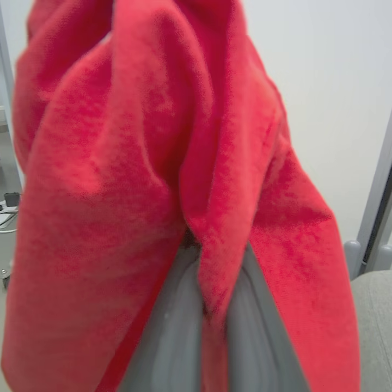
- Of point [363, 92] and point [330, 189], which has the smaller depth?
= point [363, 92]
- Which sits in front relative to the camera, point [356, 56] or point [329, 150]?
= point [356, 56]
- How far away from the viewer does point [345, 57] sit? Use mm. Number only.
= 499
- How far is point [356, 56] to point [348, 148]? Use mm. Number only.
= 186
